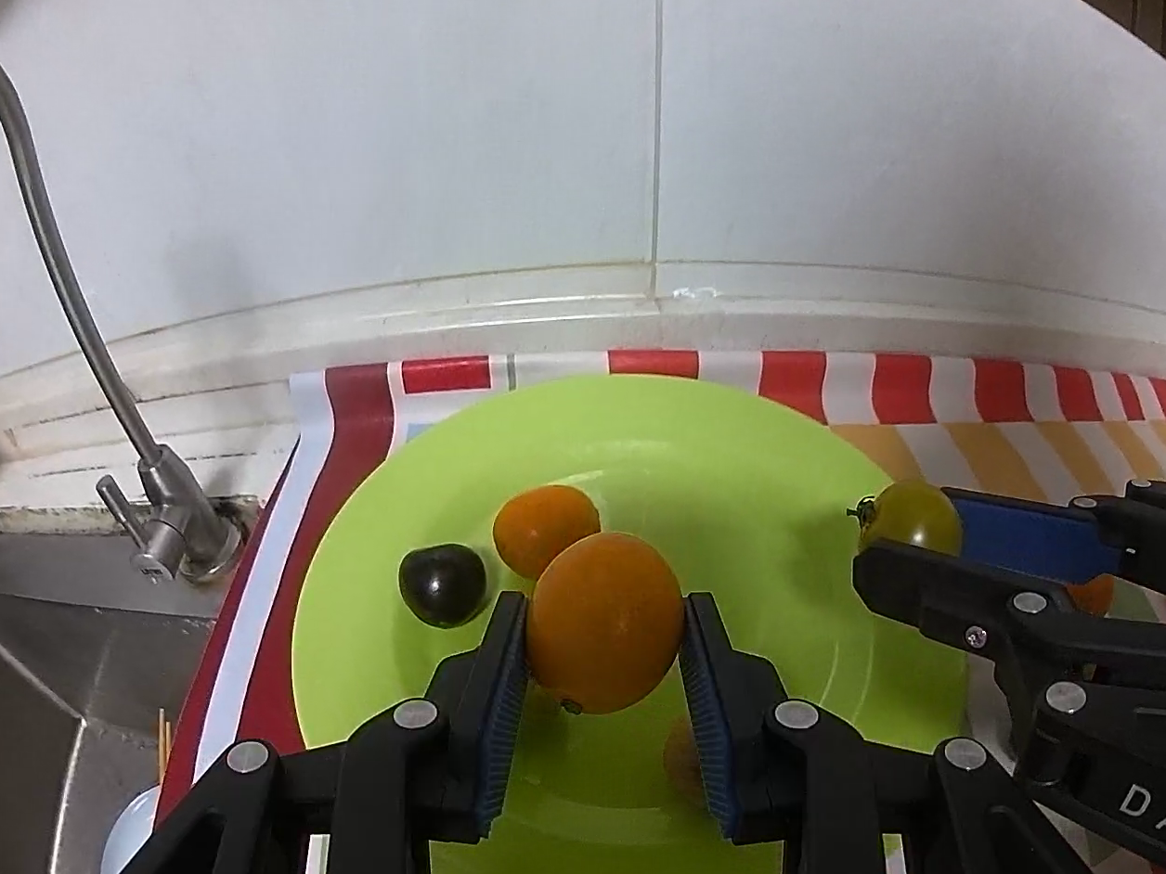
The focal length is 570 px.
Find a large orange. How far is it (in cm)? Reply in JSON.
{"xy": [608, 601], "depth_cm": 10.0}
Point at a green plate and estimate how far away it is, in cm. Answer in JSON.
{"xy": [598, 856], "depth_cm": 11.9}
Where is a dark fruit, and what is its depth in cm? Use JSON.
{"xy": [443, 580], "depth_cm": 16.6}
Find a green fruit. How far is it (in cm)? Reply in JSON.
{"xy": [913, 513], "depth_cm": 12.7}
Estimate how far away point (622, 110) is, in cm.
19.9
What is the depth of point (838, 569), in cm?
18.6
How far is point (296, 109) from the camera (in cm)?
17.9
